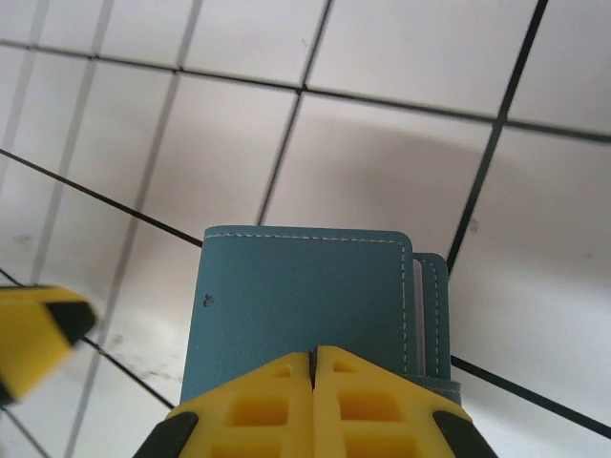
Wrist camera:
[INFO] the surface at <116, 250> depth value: 26.4 centimetres
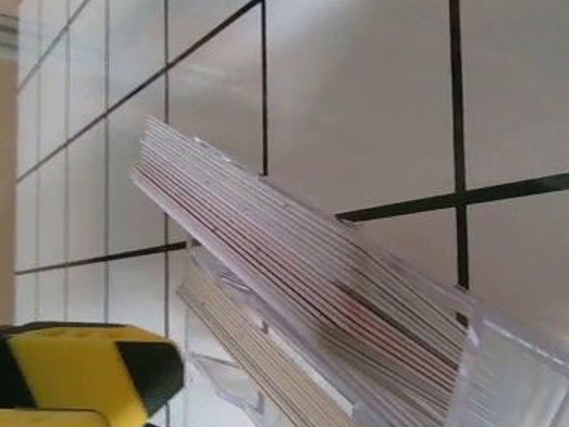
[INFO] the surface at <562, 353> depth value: 13.3 centimetres
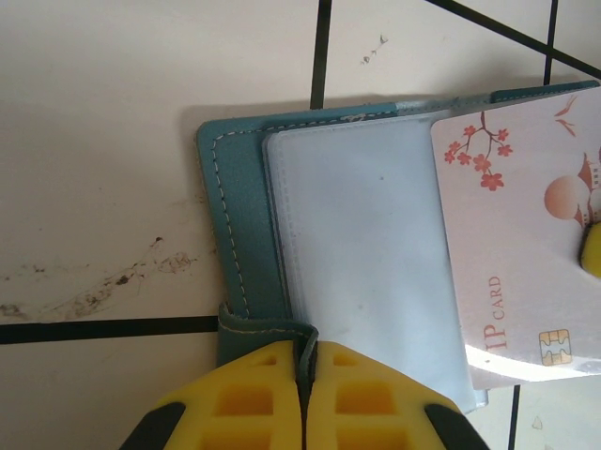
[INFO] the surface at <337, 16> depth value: 10.1 centimetres
